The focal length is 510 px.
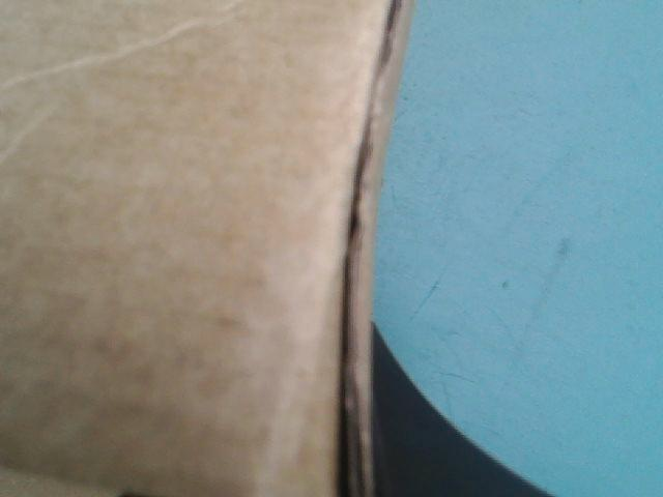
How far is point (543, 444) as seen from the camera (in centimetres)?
26.5

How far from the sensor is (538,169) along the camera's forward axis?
28.0 cm

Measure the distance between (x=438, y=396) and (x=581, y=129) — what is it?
0.164 m

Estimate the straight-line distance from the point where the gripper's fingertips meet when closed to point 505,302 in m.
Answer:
0.175

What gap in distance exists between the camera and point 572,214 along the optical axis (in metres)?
0.278

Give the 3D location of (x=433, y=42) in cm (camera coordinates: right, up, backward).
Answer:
(5.8, 10.1, -28.7)

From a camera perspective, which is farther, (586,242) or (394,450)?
(586,242)

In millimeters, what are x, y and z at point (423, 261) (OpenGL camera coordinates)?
(49, -20, -273)

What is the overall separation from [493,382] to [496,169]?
11.3cm

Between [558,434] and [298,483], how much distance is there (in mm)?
249

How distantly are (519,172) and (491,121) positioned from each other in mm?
32

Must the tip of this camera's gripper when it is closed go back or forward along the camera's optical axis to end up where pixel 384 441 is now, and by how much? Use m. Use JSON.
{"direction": "back", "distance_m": 0.049}

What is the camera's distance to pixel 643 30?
0.954 feet

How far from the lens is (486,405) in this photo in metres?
0.266

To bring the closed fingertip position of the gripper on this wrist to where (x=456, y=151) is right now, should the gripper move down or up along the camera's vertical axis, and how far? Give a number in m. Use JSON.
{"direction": "up", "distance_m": 0.072}

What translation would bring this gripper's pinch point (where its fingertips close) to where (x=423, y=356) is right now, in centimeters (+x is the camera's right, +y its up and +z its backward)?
(4.7, -3.7, -14.6)

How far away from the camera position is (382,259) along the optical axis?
27.2cm

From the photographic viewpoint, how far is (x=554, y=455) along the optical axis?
0.264m

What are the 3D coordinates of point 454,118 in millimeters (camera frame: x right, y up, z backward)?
(68, 58, -283)

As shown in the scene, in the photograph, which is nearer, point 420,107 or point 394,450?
point 394,450

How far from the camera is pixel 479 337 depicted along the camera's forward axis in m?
0.270

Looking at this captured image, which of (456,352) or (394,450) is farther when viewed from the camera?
(456,352)

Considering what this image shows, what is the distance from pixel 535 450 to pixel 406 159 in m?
0.164

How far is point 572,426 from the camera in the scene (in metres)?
0.266
